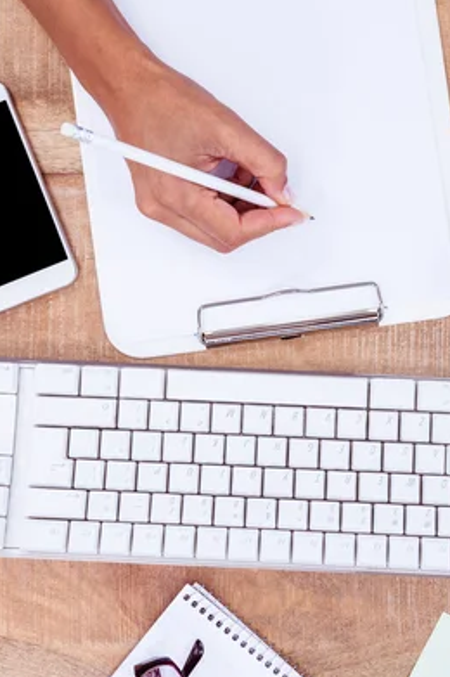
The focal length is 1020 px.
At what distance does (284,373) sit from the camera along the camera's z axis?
827mm

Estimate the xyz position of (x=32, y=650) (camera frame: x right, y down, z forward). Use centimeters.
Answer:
(-16, 26, 84)

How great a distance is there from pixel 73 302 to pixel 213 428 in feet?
0.53

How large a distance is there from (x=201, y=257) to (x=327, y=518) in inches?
9.4

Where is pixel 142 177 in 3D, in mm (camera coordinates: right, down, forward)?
(-66, -128, 825)

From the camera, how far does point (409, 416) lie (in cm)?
82

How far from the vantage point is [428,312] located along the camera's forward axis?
847 millimetres

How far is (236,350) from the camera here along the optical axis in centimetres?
86

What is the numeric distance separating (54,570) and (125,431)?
14cm

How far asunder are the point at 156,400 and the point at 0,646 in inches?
9.6

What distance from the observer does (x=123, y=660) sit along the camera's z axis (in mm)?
838

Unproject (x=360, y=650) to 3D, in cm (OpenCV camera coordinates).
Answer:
(11, 26, 83)

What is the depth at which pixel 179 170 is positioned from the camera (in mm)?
775

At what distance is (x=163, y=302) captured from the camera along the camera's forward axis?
0.85 meters

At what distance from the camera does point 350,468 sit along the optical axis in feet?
2.68

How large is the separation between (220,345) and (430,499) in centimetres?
21

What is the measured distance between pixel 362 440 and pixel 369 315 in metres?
0.10

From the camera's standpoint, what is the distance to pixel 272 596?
843 mm
